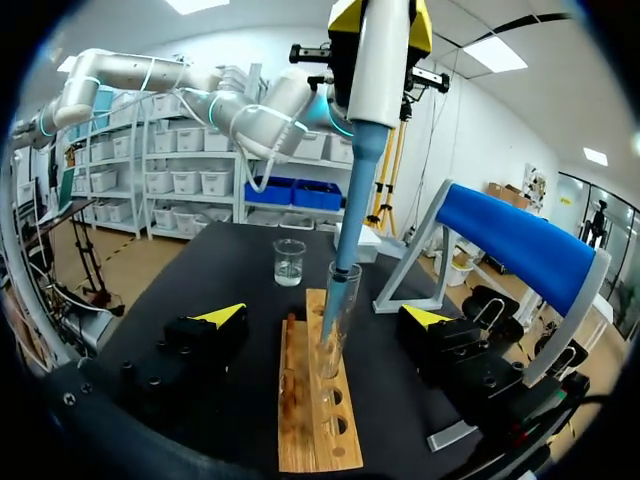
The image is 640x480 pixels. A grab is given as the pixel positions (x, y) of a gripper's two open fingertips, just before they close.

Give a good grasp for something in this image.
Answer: [[267, 257], [308, 260]]

